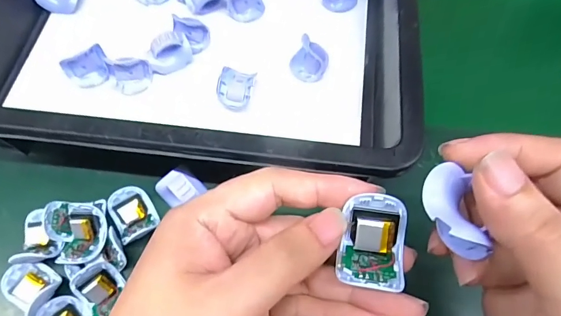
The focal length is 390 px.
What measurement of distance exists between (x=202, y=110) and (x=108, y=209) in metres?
0.15

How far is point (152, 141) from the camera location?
245 millimetres

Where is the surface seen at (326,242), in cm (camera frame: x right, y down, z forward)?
(2.1, 3.8, 17.5)

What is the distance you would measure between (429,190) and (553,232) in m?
0.04

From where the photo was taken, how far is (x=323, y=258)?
174 mm

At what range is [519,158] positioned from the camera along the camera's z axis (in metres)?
0.17

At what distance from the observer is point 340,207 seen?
187 mm

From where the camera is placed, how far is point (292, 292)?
186 millimetres

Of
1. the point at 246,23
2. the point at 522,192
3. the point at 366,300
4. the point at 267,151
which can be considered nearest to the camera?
the point at 522,192

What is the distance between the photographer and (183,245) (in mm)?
166

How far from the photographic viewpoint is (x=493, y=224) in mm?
146

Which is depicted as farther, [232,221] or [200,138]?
[200,138]

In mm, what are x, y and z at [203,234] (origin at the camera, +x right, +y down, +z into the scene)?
(-34, 34, 171)

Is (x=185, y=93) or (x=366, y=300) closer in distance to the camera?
(x=366, y=300)

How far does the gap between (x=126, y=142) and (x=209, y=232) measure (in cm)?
11.1

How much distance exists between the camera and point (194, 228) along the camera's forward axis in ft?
0.56

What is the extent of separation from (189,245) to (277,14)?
287mm

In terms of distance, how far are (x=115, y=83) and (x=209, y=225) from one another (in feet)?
0.74

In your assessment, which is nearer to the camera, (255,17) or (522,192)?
(522,192)

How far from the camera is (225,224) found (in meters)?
0.17

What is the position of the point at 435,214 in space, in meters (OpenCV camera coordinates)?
(0.063, 0.023, 0.158)

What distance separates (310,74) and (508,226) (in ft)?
0.77

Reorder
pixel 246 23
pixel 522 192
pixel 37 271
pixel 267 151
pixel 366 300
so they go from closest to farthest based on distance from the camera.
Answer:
pixel 522 192 < pixel 366 300 < pixel 267 151 < pixel 37 271 < pixel 246 23
